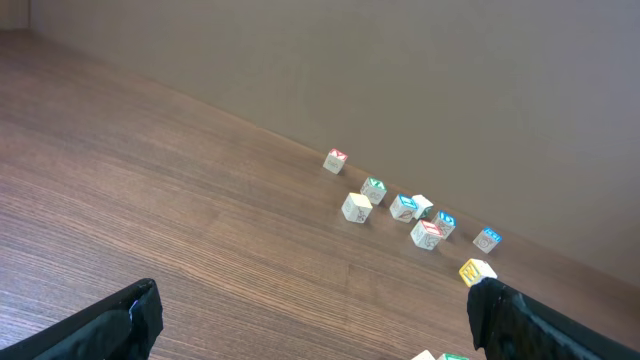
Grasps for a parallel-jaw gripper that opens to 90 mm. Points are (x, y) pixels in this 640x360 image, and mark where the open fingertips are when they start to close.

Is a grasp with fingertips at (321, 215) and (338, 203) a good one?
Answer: No

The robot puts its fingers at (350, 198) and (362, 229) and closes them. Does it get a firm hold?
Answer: Yes

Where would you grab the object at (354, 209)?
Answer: [[336, 202], [371, 223]]

